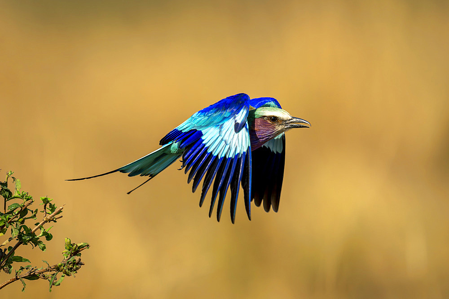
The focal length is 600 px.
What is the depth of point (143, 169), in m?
0.876
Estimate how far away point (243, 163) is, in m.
0.810
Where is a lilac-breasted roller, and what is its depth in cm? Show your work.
Pixel: (226, 152)
Opposite edges: (72, 179), (309, 125)
Apparent size = √((309 - 72)² + (179 - 125)²) = 243 px
Actual size ≈ 35.0 cm
Depth = focal length · actual size / apparent size = 600 · 35.0 / 243 = 86.4 cm
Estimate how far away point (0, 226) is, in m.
0.693
